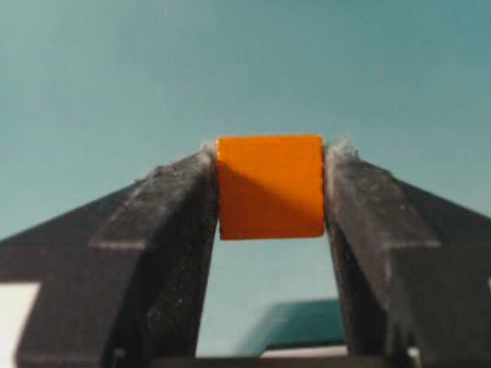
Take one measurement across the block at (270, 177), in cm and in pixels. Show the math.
True size ~ 2.4 cm
Edges: (269, 136), (272, 239)
Size in pixels = sqrt((272 - 269)**2 + (239 - 136)**2) = 103 px
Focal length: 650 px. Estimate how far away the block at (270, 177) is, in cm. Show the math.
Depth = focal length * true size / size in pixels = 650 * 2.4 / 103 = 15.1 cm
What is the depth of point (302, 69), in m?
0.303
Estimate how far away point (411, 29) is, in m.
0.298
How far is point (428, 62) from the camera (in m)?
0.298
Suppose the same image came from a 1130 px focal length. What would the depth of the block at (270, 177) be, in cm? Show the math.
Depth = focal length * true size / size in pixels = 1130 * 2.4 / 103 = 26.3 cm
